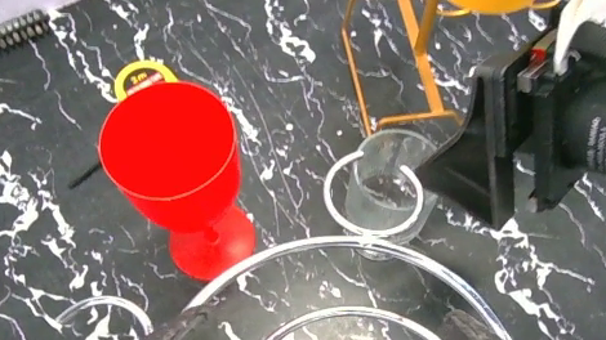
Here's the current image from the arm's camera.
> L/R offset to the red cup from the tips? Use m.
0.112 left
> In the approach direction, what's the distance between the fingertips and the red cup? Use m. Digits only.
0.220
